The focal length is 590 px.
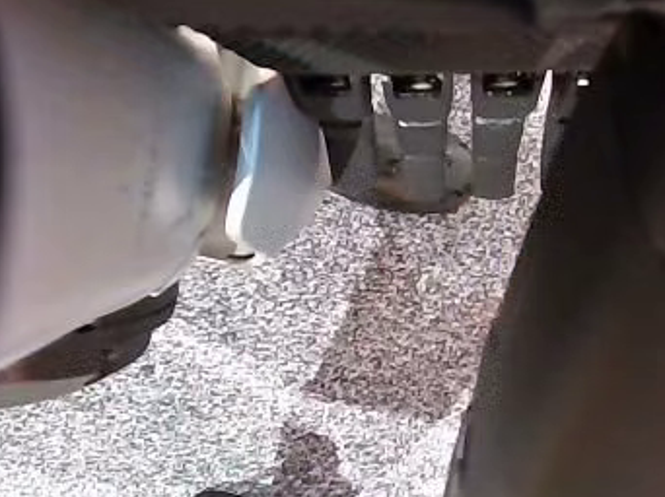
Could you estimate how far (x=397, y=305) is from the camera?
0.48 m

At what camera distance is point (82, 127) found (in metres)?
0.08

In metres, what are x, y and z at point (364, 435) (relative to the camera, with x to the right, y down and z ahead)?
(0.028, 0.152, 0.494)

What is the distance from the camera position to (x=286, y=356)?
0.50 m

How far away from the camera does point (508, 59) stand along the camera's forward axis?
83 millimetres

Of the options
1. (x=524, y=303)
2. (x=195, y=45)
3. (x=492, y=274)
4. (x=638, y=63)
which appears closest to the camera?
(x=638, y=63)

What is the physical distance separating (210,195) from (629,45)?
86 millimetres

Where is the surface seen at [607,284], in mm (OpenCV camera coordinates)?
(29, 4, 59)

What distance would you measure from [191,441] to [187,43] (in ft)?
1.52

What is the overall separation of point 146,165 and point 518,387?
6.5 cm

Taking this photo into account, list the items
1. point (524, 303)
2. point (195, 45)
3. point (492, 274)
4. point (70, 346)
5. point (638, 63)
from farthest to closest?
1. point (492, 274)
2. point (70, 346)
3. point (195, 45)
4. point (524, 303)
5. point (638, 63)

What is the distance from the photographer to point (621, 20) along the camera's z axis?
0.06 metres

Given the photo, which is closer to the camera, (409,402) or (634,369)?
(634,369)

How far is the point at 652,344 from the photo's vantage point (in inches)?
2.22

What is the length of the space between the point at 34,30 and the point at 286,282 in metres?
0.42

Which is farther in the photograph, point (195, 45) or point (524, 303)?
point (195, 45)

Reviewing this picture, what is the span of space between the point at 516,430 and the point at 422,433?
0.43 metres

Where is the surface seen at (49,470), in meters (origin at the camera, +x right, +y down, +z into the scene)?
(-0.217, 0.176, 0.543)

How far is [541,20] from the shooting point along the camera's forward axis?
0.06 metres

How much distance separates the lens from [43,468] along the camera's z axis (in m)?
0.54

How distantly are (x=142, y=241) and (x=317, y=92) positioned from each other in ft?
0.15

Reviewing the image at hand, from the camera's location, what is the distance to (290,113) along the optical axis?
0.13 m

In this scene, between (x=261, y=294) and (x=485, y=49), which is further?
(x=261, y=294)
